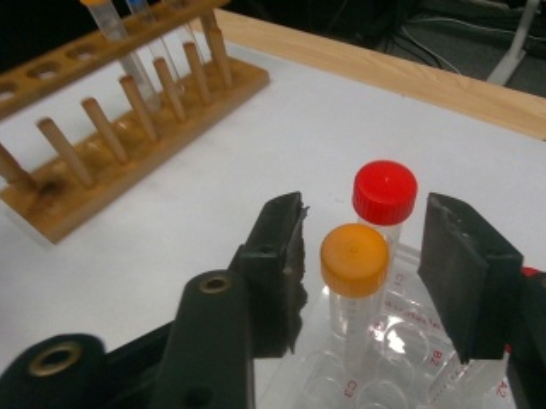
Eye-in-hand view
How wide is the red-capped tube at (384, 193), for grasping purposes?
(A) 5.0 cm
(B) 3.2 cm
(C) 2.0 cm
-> C
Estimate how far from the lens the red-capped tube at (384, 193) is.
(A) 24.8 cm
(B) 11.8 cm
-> B
